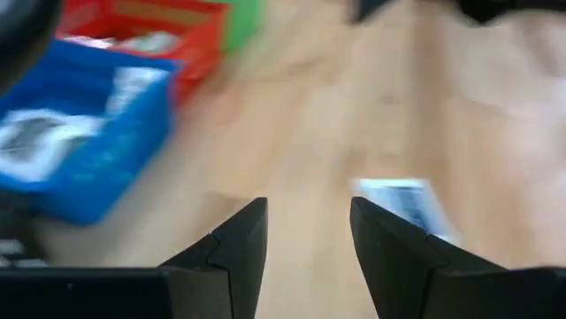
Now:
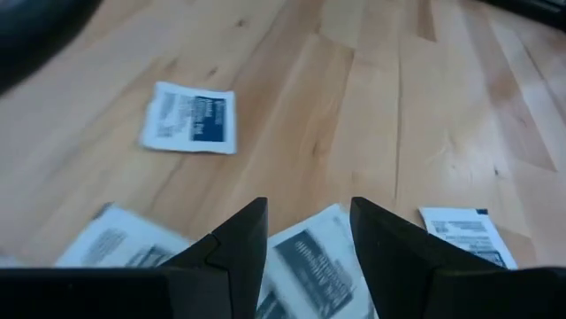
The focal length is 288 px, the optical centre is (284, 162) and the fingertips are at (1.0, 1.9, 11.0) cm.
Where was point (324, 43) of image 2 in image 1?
[468, 105]
